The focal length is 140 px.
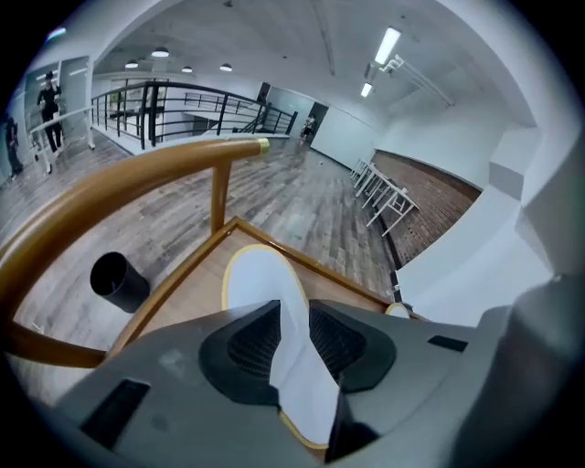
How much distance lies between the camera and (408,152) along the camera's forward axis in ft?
7.448

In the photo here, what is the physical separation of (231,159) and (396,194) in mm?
2211

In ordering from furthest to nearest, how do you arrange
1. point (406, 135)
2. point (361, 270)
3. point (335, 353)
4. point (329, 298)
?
1. point (406, 135)
2. point (361, 270)
3. point (329, 298)
4. point (335, 353)

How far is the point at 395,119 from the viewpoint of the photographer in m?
3.531

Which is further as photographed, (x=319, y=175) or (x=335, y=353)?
(x=319, y=175)

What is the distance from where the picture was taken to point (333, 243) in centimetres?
144.0

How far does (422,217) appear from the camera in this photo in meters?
1.569

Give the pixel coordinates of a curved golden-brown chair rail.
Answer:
(137, 182)

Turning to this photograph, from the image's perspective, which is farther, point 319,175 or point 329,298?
point 319,175

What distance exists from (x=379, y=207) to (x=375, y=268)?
1965 millimetres

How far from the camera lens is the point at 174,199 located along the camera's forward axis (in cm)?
97.1

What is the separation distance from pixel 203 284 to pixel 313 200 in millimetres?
1923

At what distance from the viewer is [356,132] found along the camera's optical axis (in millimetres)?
4564

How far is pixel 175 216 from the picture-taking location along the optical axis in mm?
882

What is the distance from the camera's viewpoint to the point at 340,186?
309.1 cm

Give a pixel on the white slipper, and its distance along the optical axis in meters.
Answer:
[260,283], 0.143 meters

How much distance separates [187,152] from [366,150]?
21.099 feet

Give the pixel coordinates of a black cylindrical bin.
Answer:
(118, 280)

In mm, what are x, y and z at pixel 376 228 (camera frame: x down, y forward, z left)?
(-77, 2251, -1405)

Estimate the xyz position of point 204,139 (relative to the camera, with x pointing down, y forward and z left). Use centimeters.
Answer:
(-168.7, 193.9, 164.7)
